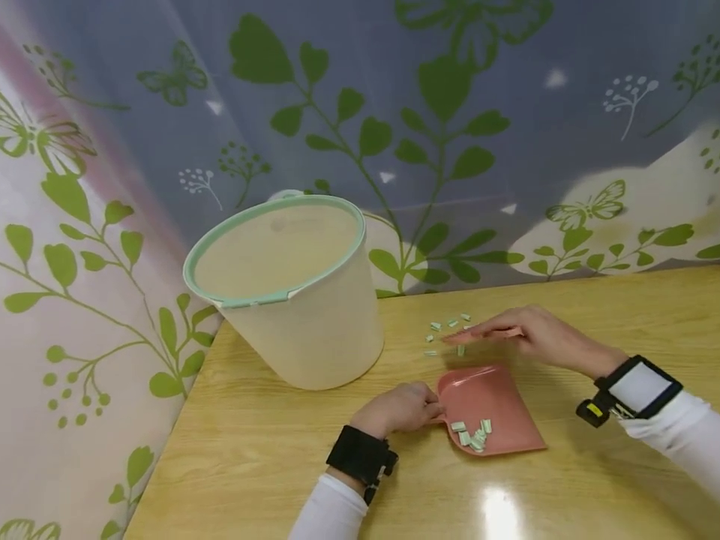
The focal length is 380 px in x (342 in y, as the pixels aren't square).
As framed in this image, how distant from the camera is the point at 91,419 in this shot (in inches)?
19.44

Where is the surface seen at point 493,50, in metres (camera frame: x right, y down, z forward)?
(0.153, -0.280, 0.429)

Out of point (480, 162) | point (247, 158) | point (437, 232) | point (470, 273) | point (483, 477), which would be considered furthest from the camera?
point (470, 273)

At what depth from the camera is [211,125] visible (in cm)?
55.1

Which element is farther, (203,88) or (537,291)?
(537,291)

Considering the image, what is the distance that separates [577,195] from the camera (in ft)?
1.846

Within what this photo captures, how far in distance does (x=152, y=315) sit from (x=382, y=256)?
411 millimetres

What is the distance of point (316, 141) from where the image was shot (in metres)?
0.553

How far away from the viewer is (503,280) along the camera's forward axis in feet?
2.369

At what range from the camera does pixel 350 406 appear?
0.606 meters

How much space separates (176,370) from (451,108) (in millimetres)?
633

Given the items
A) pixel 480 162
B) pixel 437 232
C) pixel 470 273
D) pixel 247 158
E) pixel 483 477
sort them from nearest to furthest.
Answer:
pixel 483 477 < pixel 480 162 < pixel 247 158 < pixel 437 232 < pixel 470 273

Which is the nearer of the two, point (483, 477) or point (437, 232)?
point (483, 477)

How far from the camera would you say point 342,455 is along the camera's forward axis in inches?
17.21

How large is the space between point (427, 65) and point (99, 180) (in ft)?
1.680

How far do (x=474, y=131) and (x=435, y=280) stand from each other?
33.0 centimetres

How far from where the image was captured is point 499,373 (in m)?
0.584

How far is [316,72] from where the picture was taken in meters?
0.480

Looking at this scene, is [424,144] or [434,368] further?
[434,368]

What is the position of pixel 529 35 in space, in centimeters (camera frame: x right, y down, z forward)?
(18.9, -29.0, 41.5)

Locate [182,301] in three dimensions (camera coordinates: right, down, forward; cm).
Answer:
(-34.3, 6.7, 74.3)

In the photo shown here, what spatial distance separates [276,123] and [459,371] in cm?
50.4

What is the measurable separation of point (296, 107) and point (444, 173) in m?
0.233
